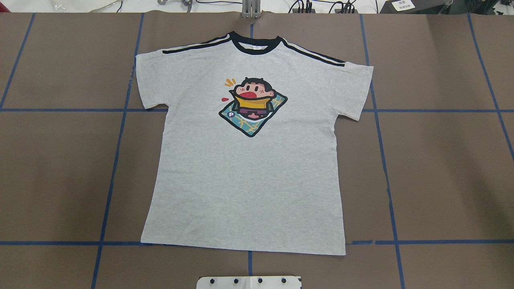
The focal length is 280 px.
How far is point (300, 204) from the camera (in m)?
0.794
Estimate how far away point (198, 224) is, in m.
0.769
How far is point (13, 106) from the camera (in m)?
0.894
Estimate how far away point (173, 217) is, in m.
0.775
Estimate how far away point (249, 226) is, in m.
0.770
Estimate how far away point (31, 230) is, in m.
0.759
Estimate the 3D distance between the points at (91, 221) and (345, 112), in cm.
80.5
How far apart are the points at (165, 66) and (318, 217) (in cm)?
69.1
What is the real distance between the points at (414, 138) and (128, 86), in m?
0.930
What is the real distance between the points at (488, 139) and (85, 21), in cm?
142.1
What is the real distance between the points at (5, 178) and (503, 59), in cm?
164.2
